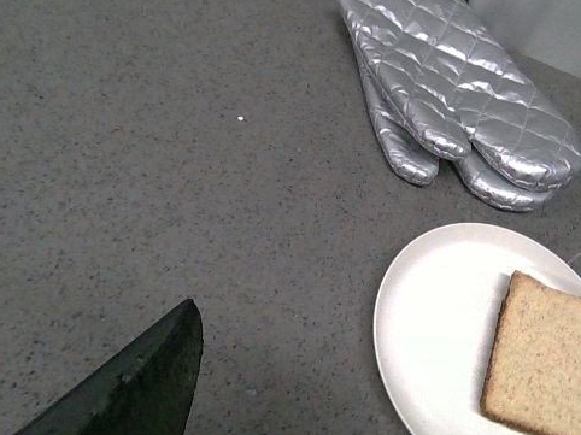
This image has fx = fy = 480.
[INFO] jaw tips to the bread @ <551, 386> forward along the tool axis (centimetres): 14
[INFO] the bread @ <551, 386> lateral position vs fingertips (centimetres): 12 to the right
